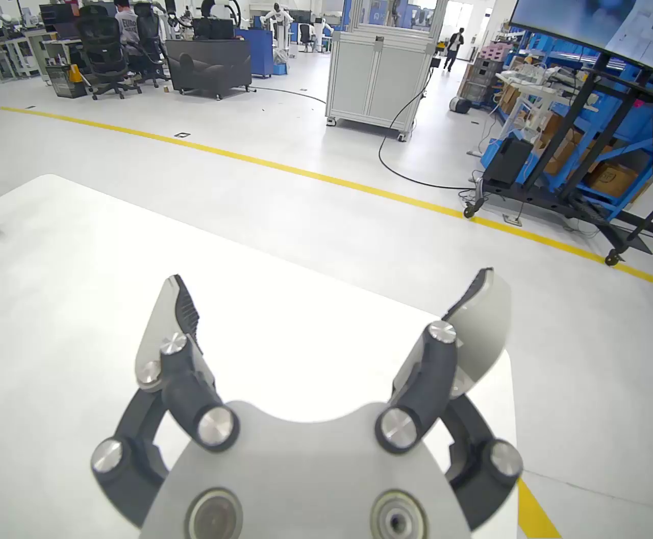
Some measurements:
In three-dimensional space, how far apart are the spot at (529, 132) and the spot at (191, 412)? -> approximately 2.40 m
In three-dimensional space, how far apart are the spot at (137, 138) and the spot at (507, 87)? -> approximately 5.13 m
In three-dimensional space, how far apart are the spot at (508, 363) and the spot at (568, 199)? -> approximately 2.15 m
